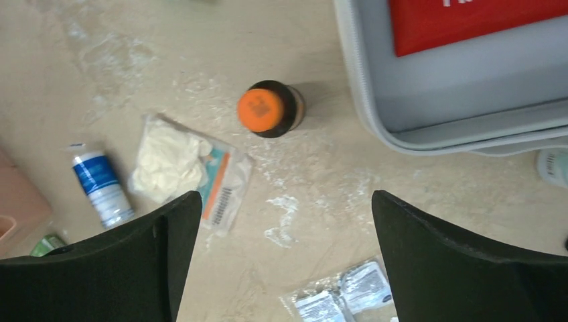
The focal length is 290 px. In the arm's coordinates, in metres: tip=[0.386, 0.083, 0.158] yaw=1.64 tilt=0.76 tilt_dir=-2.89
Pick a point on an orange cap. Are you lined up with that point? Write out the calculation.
Orange cap: pixel (261, 105)
Where the gripper would land if it went straight down: (313, 158)
Gap right in the image ≈ -0.025 m
Gap up in the image ≈ 0.048 m
Image right, in the arm's axes = (cos(yaw), sin(yaw)) = (cos(1.64), sin(1.64)) = (-0.069, 0.998)
Image up, in the arm's axes = (-sin(yaw), cos(yaw)) = (-0.998, -0.069)
Move = gap right × image right + gap up × image up = -0.025 × (-0.069, 0.998) + 0.048 × (-0.998, -0.069) = (-0.046, -0.028) m
New position = tip + move = (0.386, 0.083) + (-0.046, -0.028) = (0.340, 0.055) m
Length of the move = √((-0.046)² + (-0.028)²) = 0.054 m
Lined up (within 0.02 m)? 0.054 ≥ 0.02, so no
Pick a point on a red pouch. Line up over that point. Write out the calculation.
Red pouch: pixel (433, 23)
Where the gripper would land if it went straight down: (313, 158)
Gap right in the image ≈ 0.098 m
Gap up in the image ≈ 0.116 m
Image right, in the arm's axes = (cos(yaw), sin(yaw)) = (cos(1.64), sin(1.64)) = (-0.069, 0.998)
Image up, in the arm's axes = (-sin(yaw), cos(yaw)) = (-0.998, -0.069)
Move = gap right × image right + gap up × image up = 0.098 × (-0.069, 0.998) + 0.116 × (-0.998, -0.069) = (-0.123, 0.090) m
New position = tip + move = (0.386, 0.083) + (-0.123, 0.090) = (0.263, 0.173) m
Length of the move = √((-0.123)² + 0.090²) = 0.152 m
Already lined up (within 0.02 m)? 0.152 ≥ 0.02, so no
